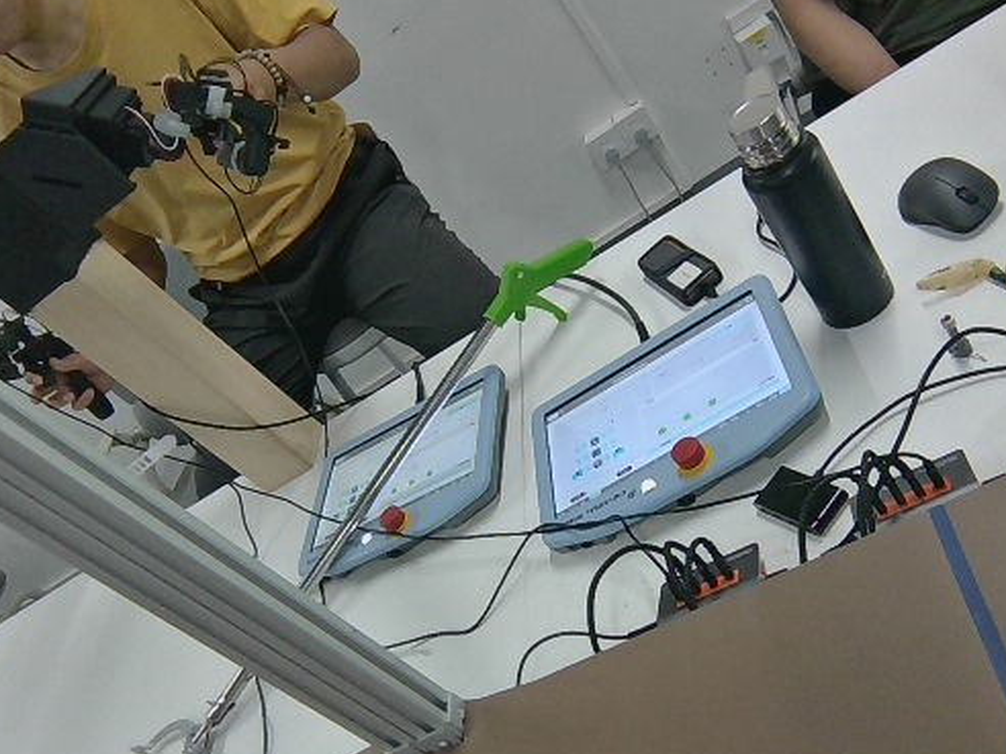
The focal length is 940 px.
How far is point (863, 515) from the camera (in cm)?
66.2
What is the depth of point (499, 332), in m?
1.27
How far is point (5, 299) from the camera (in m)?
1.15
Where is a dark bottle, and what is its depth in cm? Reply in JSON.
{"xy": [792, 186], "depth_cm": 78.3}
